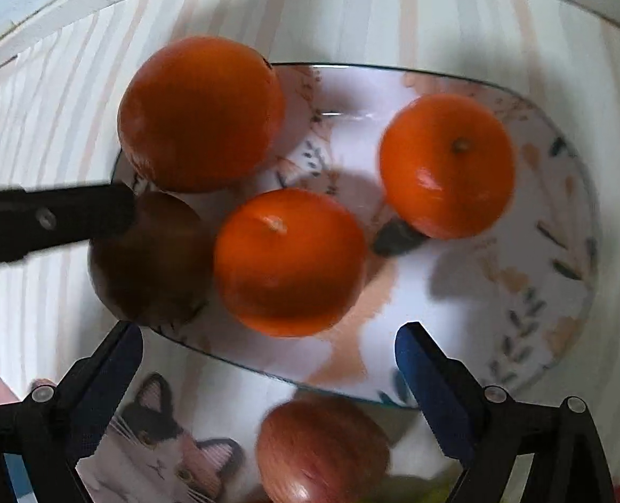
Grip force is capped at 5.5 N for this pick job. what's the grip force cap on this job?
The grip force cap is 5.5 N.
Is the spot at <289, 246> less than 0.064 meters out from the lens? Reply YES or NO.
NO
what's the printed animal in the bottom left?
a cat
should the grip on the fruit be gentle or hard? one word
gentle
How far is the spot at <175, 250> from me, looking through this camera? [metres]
It's 0.130 meters away.
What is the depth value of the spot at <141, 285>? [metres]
About 0.125 meters from the camera.
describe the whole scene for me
A pale plate with a leafy floral pattern sits on a striped surface, holding several round fruits. Some are bright orange and one at the left is dark brown. Dark gripper parts reach in from the edges, and a reddish round fruit sits off the plate near the bottom.
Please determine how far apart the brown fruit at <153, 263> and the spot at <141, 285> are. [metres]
About 0.011 meters apart.
